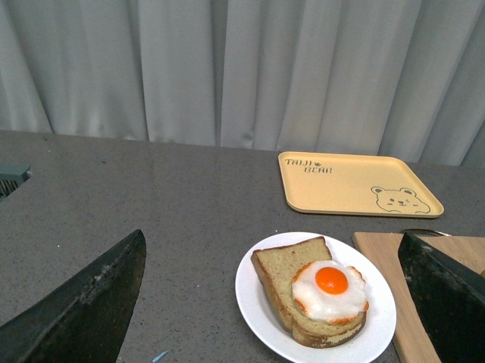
**Sideways adjustment for the cutting board at [380, 247]?
[1] right: 21.1 cm
[2] left: 21.1 cm**
[1] right: 21.1 cm

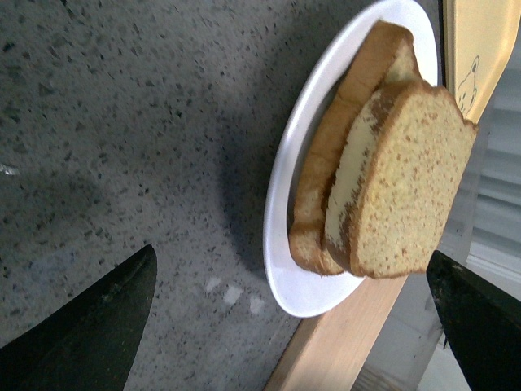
**Sideways adjustment for the plate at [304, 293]?**
right: 1.8 cm

